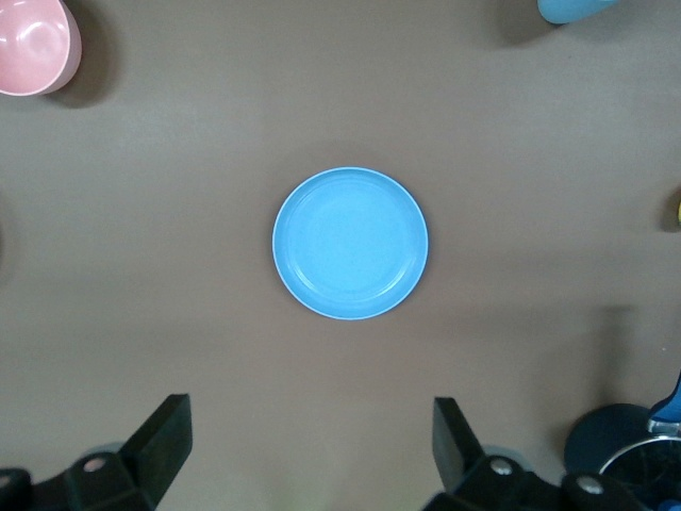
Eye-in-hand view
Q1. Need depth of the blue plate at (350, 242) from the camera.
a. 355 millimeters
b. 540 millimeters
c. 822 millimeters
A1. b

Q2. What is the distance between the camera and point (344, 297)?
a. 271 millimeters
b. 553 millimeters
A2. b

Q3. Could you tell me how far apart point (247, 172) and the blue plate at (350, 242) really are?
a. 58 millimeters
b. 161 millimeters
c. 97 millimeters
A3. b

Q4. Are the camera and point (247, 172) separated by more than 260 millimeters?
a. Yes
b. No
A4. a

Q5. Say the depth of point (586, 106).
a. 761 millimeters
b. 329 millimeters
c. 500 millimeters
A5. c

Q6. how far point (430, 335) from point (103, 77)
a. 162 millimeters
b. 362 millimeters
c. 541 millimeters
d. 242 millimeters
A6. c

